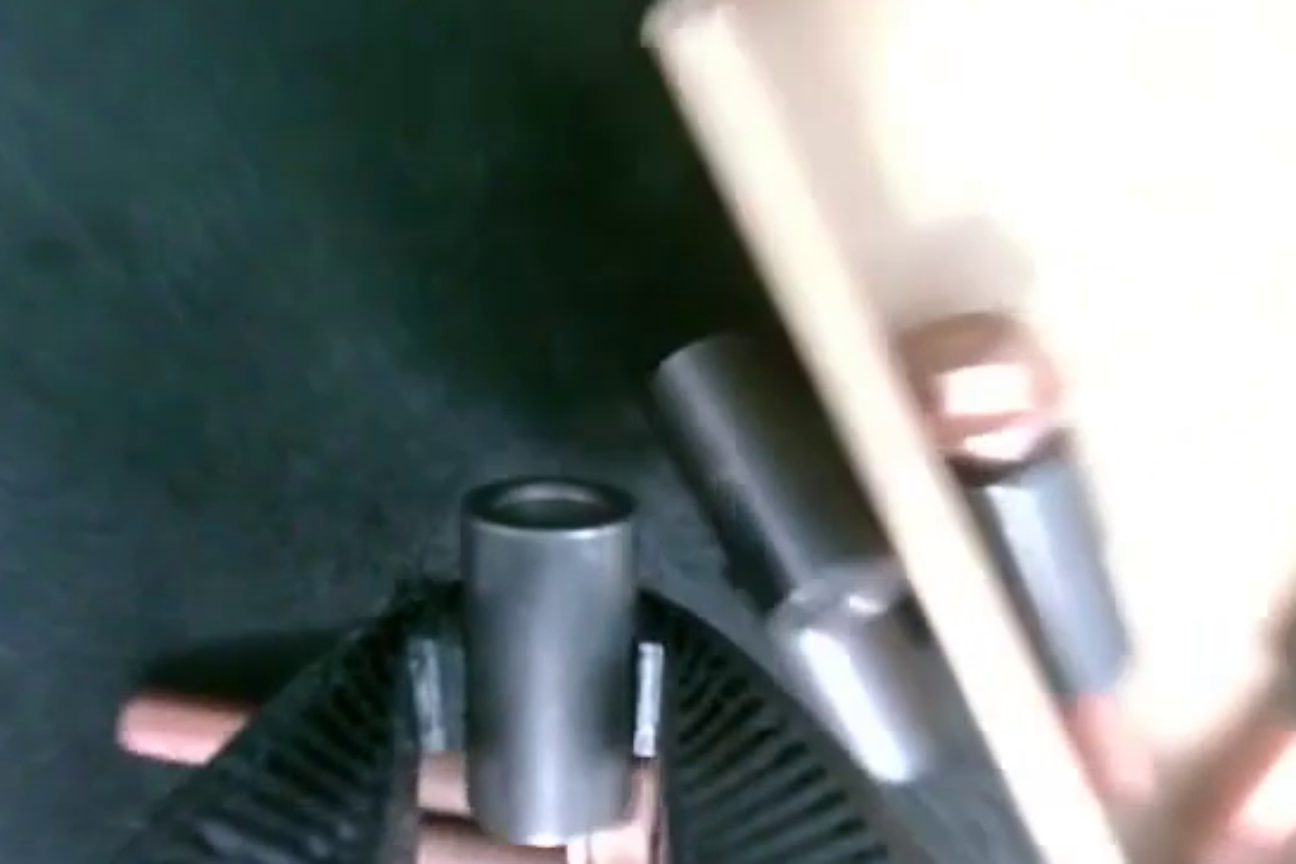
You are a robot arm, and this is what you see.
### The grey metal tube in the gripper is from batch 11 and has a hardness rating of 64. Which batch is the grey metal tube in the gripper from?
Batch 11.

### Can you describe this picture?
A black ridged gripper holds a hollow grey metal cylinder above a dark surface, with more metal and copper-coloured parts and a blurry, overexposed pale object on the right.

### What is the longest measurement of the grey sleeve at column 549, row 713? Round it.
4 centimeters

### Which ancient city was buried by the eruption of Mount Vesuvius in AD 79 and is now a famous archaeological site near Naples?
Pompeii was buried by the eruption of Mount Vesuvius in AD 79.

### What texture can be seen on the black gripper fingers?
They have a row of parallel ridges along them.

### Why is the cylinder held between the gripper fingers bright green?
It isn't green; it's metallic grey.

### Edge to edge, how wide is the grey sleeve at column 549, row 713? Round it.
2 centimeters

